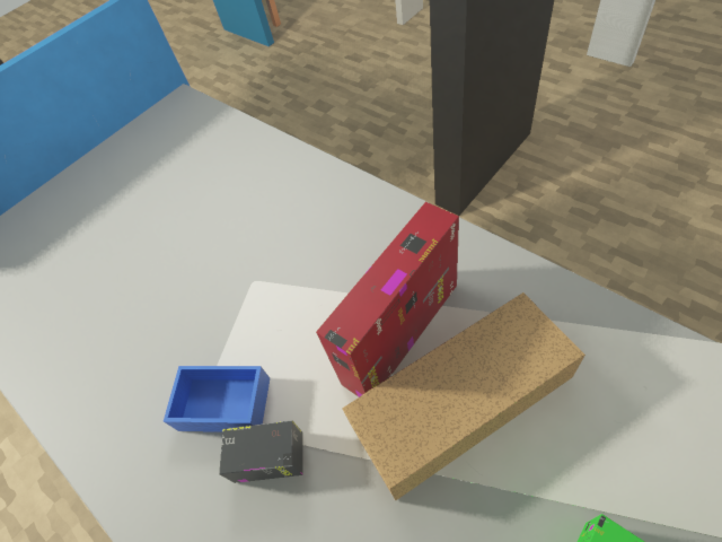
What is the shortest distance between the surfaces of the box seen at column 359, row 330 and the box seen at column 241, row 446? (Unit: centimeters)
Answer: 7 centimetres.
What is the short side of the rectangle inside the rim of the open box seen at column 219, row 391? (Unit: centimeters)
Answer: 6 centimetres.
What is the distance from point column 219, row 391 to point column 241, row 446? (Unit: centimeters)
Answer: 11 centimetres.
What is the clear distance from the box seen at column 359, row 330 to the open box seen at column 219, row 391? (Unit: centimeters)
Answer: 10 centimetres.
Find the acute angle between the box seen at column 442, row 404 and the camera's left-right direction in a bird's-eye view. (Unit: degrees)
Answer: 31°.
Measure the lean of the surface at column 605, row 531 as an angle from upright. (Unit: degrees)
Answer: 90°.
